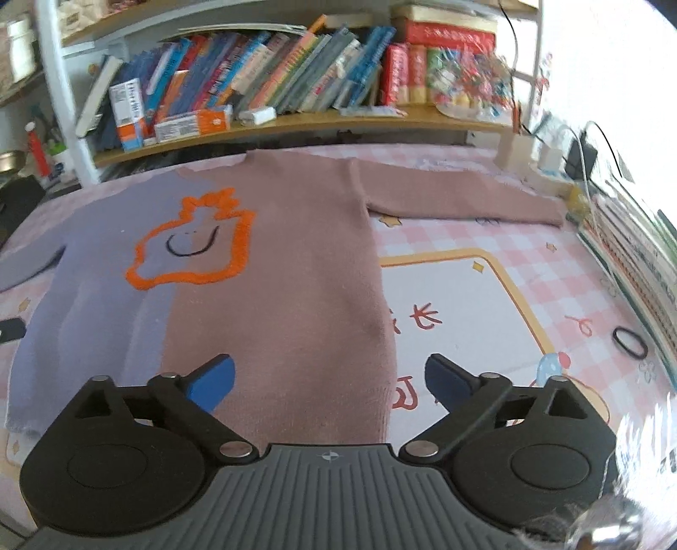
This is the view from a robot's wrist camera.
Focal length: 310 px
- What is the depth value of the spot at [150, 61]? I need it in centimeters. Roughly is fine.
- Estimated at 42 centimeters.
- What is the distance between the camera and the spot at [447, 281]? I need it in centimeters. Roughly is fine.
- 27 centimeters from the camera.
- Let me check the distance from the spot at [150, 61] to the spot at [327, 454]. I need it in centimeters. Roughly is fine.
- I get 68 centimeters.
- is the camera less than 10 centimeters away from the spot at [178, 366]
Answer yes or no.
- no
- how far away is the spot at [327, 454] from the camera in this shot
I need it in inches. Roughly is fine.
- It's 2 inches away.
